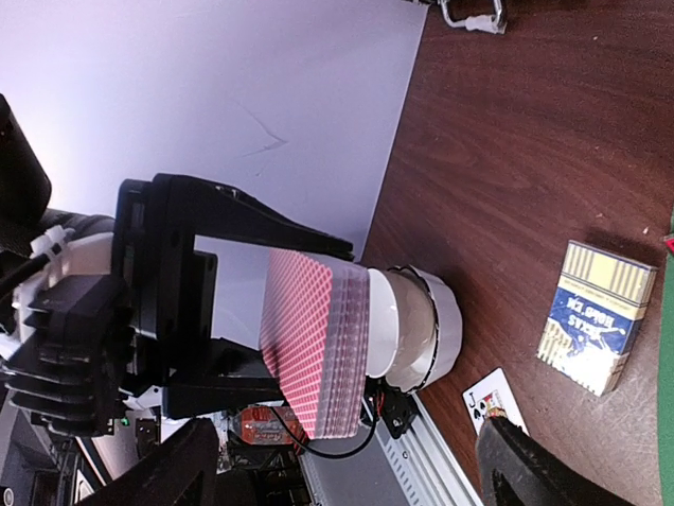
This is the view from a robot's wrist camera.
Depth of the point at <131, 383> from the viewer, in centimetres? 14.3
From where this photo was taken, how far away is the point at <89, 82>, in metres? 0.377
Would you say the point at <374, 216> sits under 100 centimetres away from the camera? Yes.
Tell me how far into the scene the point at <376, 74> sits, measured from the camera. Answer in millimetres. 479
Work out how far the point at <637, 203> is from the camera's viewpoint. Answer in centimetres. 17.8
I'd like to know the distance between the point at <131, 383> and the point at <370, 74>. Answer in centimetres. 48.5
